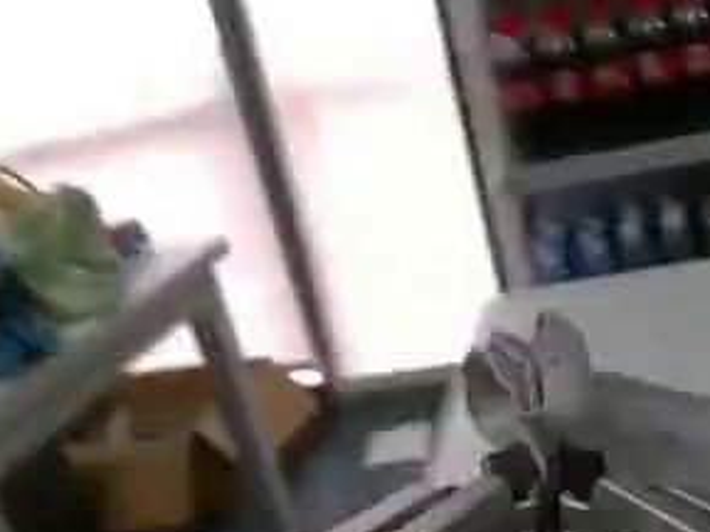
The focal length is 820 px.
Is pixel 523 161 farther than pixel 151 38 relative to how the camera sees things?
No

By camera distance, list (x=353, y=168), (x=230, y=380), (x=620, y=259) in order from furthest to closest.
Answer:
(x=353, y=168)
(x=620, y=259)
(x=230, y=380)

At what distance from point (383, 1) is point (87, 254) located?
1207 mm

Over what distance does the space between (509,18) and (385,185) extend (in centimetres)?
80.9

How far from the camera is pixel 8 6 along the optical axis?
2221 millimetres

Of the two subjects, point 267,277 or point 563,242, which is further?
point 267,277

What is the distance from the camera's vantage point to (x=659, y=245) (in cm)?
130.4

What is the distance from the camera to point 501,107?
1.350 metres

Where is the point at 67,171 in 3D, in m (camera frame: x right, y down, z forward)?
(-0.753, -0.256, 2.340)

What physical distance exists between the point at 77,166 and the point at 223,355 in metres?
1.381

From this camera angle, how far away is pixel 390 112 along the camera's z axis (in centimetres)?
202.9

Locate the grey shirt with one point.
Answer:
(528,373)

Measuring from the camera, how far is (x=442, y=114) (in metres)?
1.996

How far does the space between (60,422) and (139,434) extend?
1.512m

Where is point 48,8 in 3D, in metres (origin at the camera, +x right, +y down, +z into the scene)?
(-0.755, -0.649, 2.195)

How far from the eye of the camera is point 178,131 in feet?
7.253

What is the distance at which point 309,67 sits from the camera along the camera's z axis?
2049 mm

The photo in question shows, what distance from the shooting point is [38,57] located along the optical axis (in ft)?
7.373
